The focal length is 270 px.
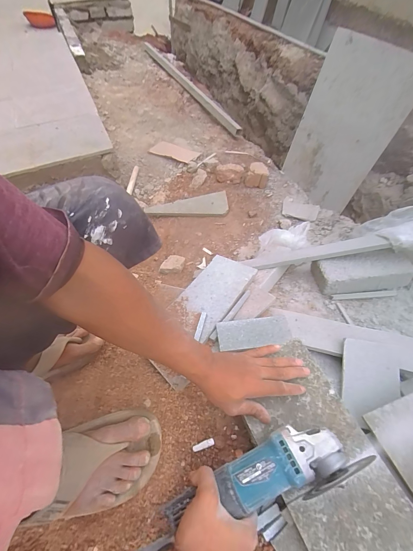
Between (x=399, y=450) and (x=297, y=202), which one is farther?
(x=297, y=202)

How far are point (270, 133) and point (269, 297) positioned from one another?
73.98 inches

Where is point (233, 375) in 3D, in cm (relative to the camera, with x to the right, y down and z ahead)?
(4.1, 15.3, 40.4)

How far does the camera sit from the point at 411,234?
1.921 ft

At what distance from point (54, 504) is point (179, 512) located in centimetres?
16.3

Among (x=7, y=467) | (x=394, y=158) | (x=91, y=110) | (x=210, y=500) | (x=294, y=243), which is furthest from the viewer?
(x=394, y=158)

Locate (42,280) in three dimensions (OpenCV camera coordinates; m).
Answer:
(-0.155, 0.004, 0.250)

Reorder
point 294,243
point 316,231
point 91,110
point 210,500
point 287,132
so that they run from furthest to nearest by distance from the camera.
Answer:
point 287,132 → point 91,110 → point 316,231 → point 294,243 → point 210,500

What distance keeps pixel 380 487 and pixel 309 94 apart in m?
1.949

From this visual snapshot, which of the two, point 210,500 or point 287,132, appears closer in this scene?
point 210,500

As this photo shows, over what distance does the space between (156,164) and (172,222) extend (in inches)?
15.36

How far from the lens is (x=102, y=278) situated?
0.954 ft

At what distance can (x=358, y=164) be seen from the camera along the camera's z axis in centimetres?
144.7

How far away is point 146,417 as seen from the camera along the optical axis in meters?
0.434

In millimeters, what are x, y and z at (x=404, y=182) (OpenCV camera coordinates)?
(955, -449, 1281)

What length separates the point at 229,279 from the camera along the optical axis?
657mm

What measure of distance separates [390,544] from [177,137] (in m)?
1.457

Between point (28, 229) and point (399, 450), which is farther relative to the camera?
point (399, 450)

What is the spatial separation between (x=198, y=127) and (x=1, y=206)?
1.414m

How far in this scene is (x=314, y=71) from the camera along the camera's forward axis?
1611 millimetres

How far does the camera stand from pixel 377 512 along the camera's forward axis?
35.8cm

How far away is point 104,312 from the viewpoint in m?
0.301

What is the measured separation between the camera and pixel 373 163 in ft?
4.484
